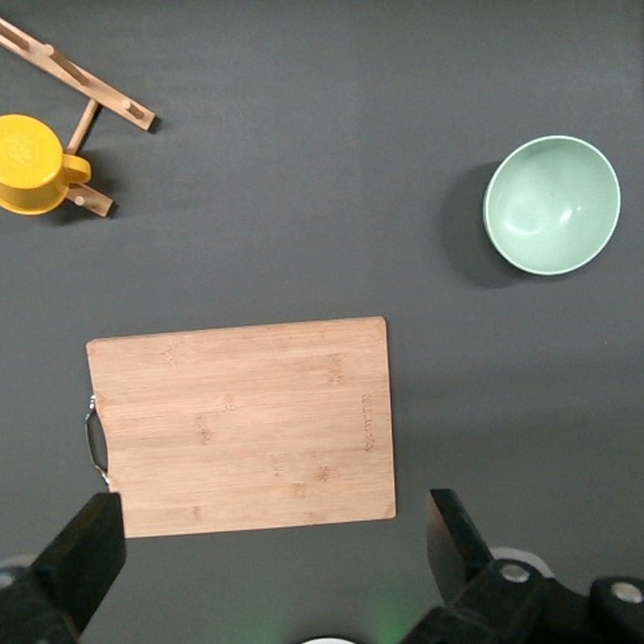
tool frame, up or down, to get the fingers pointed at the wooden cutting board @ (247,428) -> down
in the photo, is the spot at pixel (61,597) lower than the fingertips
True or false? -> true
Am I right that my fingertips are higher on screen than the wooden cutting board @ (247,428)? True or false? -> false
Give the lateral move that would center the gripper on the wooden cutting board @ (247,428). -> 6.1 cm left
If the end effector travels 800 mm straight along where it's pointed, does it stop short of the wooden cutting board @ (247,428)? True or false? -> false
